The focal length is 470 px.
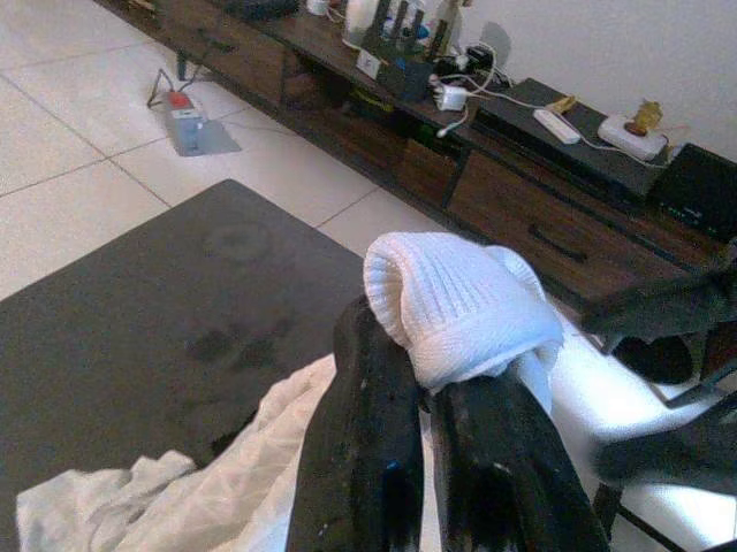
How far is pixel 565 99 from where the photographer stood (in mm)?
1145

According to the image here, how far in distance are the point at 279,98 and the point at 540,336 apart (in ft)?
4.38

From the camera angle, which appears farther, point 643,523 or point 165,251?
point 643,523

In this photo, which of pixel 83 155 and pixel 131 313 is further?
pixel 83 155

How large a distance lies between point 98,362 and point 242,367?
15.4 centimetres

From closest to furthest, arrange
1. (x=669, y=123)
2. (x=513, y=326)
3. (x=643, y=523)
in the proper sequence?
(x=513, y=326)
(x=643, y=523)
(x=669, y=123)

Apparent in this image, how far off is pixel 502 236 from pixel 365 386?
1.12 metres

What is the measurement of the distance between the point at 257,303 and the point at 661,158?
39.66 inches

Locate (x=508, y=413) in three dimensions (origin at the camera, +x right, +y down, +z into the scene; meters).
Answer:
(0.019, 0.018, 0.063)

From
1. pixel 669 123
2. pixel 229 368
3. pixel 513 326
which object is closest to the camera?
pixel 513 326

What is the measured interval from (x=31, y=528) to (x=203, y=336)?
9.05 inches

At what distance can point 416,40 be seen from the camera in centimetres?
114.4

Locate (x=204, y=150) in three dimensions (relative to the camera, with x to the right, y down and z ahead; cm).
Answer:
(-47.4, -37.6, 132.8)

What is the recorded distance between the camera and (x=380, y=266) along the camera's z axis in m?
0.08

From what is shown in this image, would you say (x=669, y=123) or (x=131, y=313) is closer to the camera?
(x=131, y=313)

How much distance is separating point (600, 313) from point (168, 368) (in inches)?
18.10

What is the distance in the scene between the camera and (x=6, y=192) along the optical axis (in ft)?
3.58

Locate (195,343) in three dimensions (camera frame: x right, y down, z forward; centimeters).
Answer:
(-20.4, 7.3, 54.4)

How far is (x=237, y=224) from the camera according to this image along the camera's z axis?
0.69 metres

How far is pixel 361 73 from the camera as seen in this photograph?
1.15 metres

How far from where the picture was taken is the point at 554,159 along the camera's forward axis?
1.03 m

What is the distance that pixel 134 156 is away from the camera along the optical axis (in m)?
1.25

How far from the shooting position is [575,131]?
1063 millimetres
